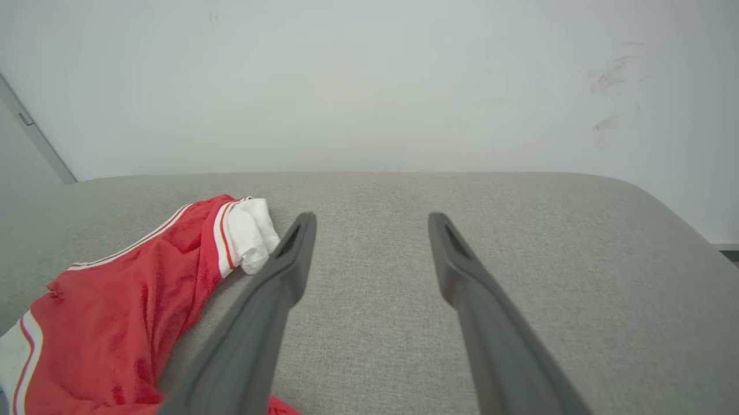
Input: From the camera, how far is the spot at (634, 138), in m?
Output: 0.539 m
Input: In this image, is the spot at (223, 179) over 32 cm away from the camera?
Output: Yes
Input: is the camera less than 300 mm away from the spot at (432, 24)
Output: No
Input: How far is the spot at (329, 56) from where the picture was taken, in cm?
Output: 53.5 cm
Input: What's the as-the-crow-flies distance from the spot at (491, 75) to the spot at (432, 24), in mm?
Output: 141 mm
